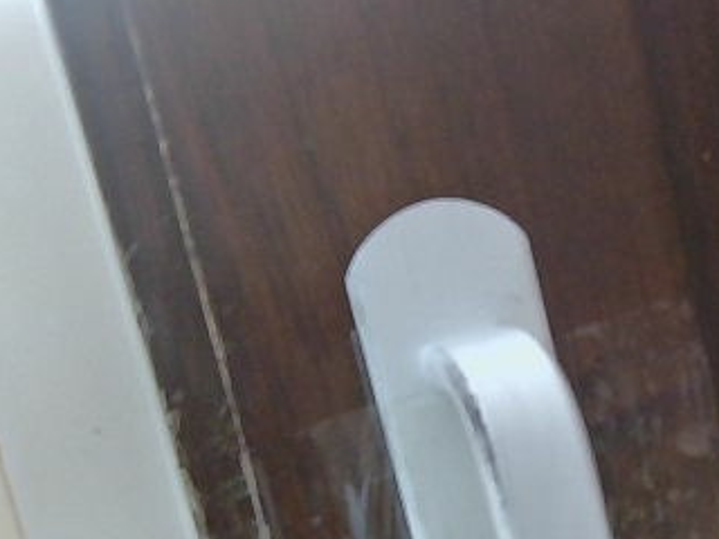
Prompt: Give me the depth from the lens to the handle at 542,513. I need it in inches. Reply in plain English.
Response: It's roughly 5.4 in from the lens.

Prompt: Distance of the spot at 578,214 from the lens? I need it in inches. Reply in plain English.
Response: About 7.4 in from the camera.

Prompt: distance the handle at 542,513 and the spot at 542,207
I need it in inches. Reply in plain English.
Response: Close to 2.6 in.

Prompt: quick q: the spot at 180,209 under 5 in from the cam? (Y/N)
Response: N

